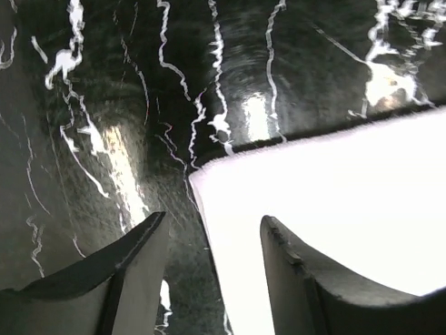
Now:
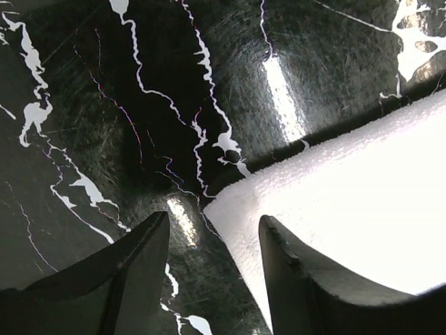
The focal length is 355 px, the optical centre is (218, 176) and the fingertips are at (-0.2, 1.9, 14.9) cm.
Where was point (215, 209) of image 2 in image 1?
[198, 179]
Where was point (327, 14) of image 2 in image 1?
[319, 37]
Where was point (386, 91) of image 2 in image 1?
[354, 110]
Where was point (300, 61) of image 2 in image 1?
[292, 70]
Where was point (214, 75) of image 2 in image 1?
[223, 64]
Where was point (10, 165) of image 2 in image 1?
[30, 100]
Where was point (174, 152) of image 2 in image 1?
[175, 122]
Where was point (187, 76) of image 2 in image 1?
[200, 60]
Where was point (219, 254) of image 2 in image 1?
[192, 222]
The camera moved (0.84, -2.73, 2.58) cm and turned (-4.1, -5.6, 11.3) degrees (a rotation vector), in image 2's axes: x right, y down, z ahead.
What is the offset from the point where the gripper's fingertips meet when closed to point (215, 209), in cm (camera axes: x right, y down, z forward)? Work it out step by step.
In image 1: (198, 179)
Lens distortion: small
Corrected for the turn = (198, 179) rotated by (4.1, 5.6, -11.3) degrees = (231, 154)
Shift in y = 154 - 209 = -55 px
Pixels from centre = 154 - 176 = -22 px
Depth = (focal length * move down - pixels from centre * move ahead) / shift = (355 * (-2.73) - (-22) * 2.58) / (-55) = (-969.15 - (-56.76)) / (-55) = -912.39 / (-55) = 16.6 cm
Right of the camera = (x - centre x) * depth / focal length = (215 - 218) * 16.6 / 355 = -0.1 cm
Down from the camera = (y - centre y) * depth / focal length = (209 - 176) * 16.6 / 355 = 1.5 cm
From the fingertips = (right, down, depth) - fingertips = (-0.1, 1.5, 16.6) - (-0.2, 1.9, 14.9) = (0.1, -0.4, 1.7) cm
Would closing now pinch that exact spot? maybe
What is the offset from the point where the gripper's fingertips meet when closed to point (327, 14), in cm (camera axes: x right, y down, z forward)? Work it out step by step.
In image 1: (319, 37)
Lens distortion: small
Corrected for the turn = (319, 37) rotated by (4.1, 5.6, -11.3) degrees = (327, -20)
Shift in y = -20 - 14 = -34 px
Pixels from centre = -20 - 176 = -196 px
Depth = (focal length * move down - pixels from centre * move ahead) / shift = (355 * (-2.73) - (-196) * 2.58) / (-34) = (-969.15 - (-505.68)) / (-34) = -463.47 / (-34) = 13.6 cm
Right of the camera = (x - centre x) * depth / focal length = (327 - 218) * 13.6 / 355 = 4.2 cm
Down from the camera = (y - centre y) * depth / focal length = (14 - 176) * 13.6 / 355 = -6.2 cm
From the fingertips = (right, down, depth) - fingertips = (4.2, -6.2, 13.6) - (-0.2, 1.9, 14.9) = (4.4, -8.1, -1.3) cm
Would closing now pinch that exact spot? no
